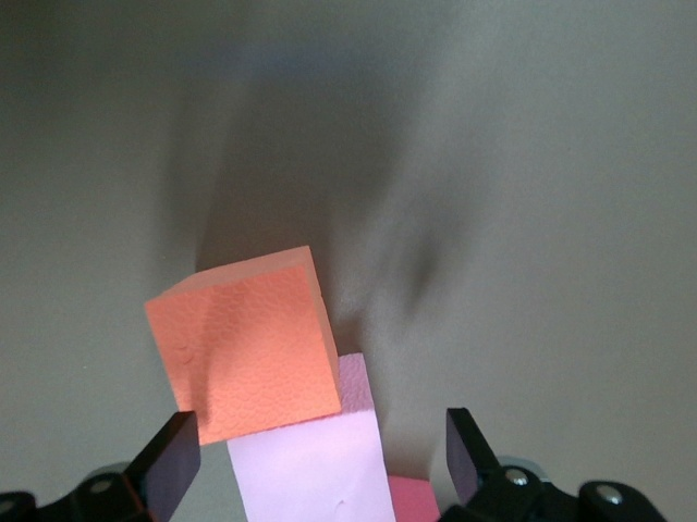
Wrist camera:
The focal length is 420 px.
[request] Which of these is closer to the viewer: point (x=613, y=419) or point (x=66, y=151)?
A) point (x=613, y=419)
B) point (x=66, y=151)
[reply] B
[request] Work out how far point (x=475, y=260) is from the camera's viewpoint.
A) 21.4 cm
B) 102.6 cm
C) 46.9 cm
D) 224.6 cm
[reply] A
[request] Depth to point (x=263, y=178), please.
A) 11.2 cm
B) 36.3 cm
C) 6.2 cm
D) 20.1 cm
[reply] D
[request] Point (x=456, y=457) or point (x=664, y=239), which one's closer?
A) point (x=456, y=457)
B) point (x=664, y=239)
[reply] A
